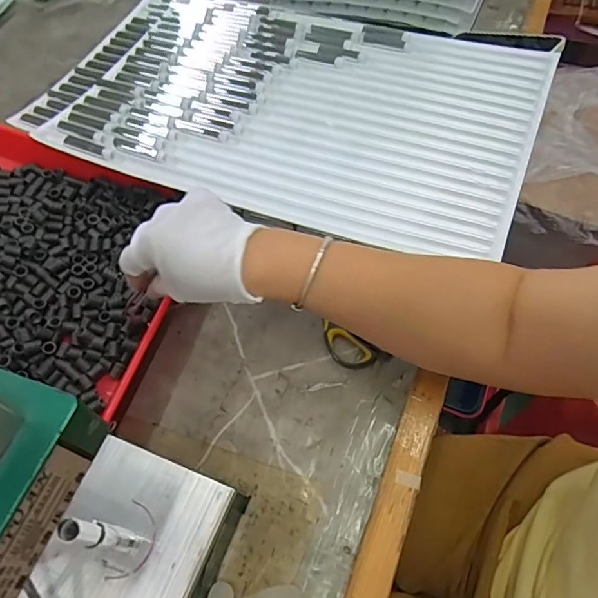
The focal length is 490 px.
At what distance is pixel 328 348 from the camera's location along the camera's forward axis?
46.0 centimetres

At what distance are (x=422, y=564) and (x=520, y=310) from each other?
27.6cm

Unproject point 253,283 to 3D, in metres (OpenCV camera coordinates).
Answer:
(-0.033, -0.011, 0.355)

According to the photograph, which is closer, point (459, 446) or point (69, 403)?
point (69, 403)

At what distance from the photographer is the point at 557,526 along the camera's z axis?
366 mm

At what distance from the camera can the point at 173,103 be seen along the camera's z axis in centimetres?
55.1

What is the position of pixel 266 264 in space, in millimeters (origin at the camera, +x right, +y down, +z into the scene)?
(-24, -25, 356)

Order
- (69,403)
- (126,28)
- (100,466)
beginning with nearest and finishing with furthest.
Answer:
(69,403)
(100,466)
(126,28)

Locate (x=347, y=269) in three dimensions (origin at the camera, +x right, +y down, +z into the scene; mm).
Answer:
(36, -21, 353)

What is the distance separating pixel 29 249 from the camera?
0.492 m

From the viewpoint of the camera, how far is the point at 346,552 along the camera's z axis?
375mm

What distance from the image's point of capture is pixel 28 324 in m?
0.459

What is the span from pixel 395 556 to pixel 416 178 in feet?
1.080

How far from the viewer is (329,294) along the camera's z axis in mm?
358

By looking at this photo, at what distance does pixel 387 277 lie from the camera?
0.352m

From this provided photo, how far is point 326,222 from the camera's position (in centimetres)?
43.9

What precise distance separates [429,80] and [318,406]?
0.384m

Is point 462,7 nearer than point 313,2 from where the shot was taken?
Yes

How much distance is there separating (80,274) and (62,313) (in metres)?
0.045

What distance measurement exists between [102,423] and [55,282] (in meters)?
0.338

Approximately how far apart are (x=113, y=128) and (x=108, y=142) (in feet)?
0.075

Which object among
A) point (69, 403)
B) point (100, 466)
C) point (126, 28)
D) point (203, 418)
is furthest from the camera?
point (126, 28)

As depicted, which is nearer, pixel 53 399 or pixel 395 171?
pixel 53 399
